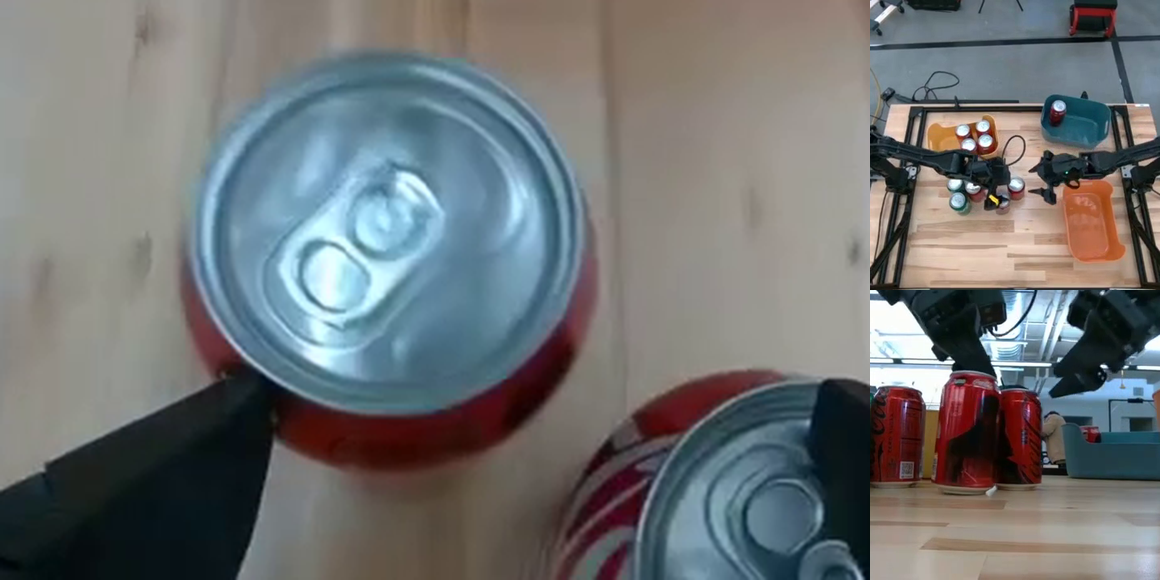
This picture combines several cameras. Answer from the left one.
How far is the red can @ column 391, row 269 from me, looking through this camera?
0.104 metres
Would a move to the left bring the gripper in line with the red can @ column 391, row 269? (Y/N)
Y
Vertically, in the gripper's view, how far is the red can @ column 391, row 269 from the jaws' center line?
0.021 metres up
